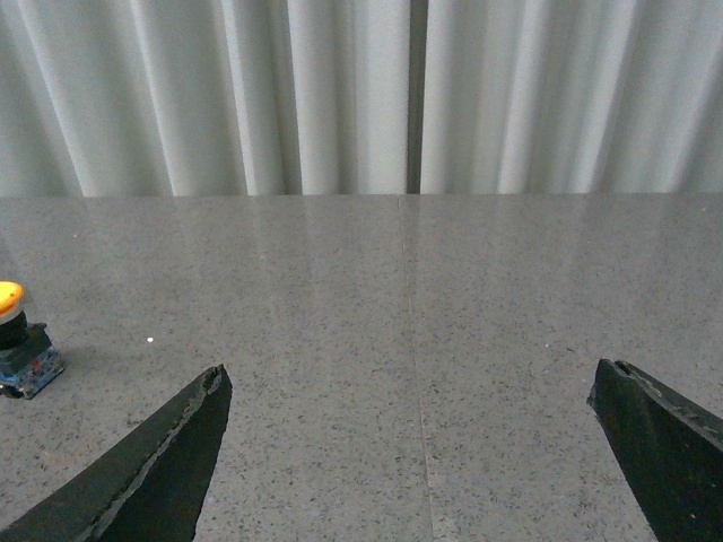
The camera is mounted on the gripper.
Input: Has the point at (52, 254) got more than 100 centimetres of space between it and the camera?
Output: No
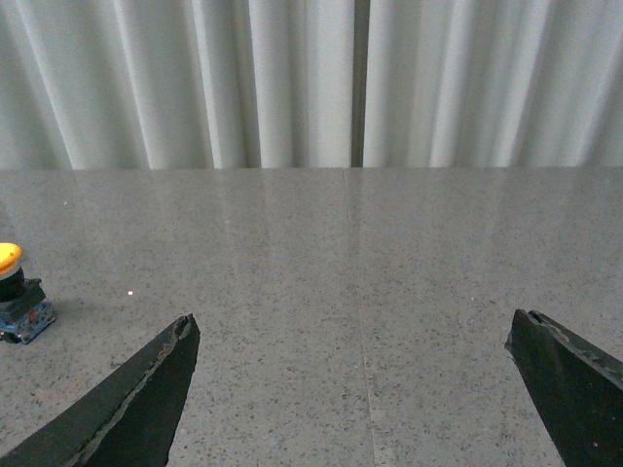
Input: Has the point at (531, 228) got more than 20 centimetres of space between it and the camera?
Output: Yes
